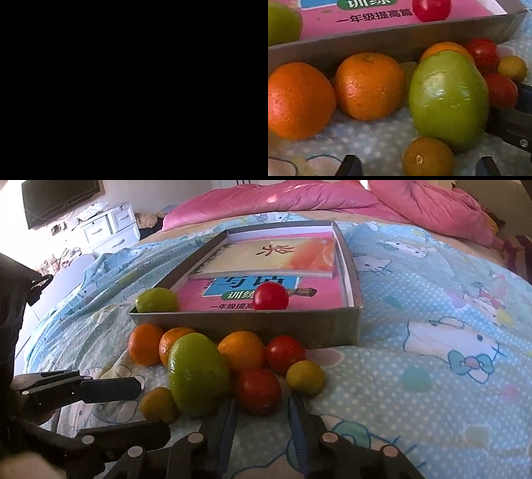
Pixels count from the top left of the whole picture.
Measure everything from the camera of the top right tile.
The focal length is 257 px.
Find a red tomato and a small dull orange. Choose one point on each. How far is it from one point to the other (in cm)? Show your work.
Red tomato: at (431, 2), depth ≈ 18.1 cm
Small dull orange: at (428, 163), depth ≈ 11.3 cm
Difference in the image plane ≈ 9.9 cm
Depth difference = 18.1 − 11.3 = 6.8 cm
Distance = √(difference in the image plane² + depth difference²) = √(9.9² + 6.8²) = 12.0 cm
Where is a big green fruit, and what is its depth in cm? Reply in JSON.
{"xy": [448, 98], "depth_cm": 12.1}
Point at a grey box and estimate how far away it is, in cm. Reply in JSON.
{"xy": [322, 52], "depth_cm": 13.1}
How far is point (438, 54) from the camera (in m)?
0.129
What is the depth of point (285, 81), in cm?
11.0
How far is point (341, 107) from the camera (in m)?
0.135
